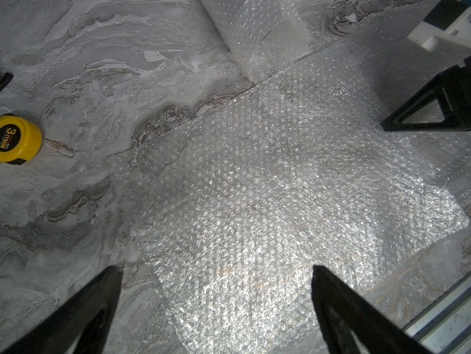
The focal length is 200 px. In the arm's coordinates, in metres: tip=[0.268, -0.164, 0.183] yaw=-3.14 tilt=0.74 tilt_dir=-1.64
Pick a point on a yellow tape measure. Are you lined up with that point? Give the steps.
Yellow tape measure: at (11, 142)
Going straight down, the gripper lands at: (211, 246)
Offset right in the image ≈ -0.259 m
Offset up in the image ≈ 0.121 m
Image right, in the arm's axes = (cos(yaw), sin(yaw)) = (cos(-3.14), sin(-3.14)) = (-1.000, -0.002)
Image up, in the arm's axes = (-sin(yaw), cos(yaw)) = (0.002, -1.000)
Move = offset right × image right + offset up × image up = -0.259 × (-1.000, -0.002) + 0.121 × (0.002, -1.000) = (0.259, -0.120) m
Goal = tip + move = (0.268, -0.164) + (0.259, -0.120) = (0.527, -0.284) m
Distance to move = √(0.259² + (-0.120)²) = 0.285 m
Lined up (within 0.02 m)? 0.285 ≥ 0.02, so no
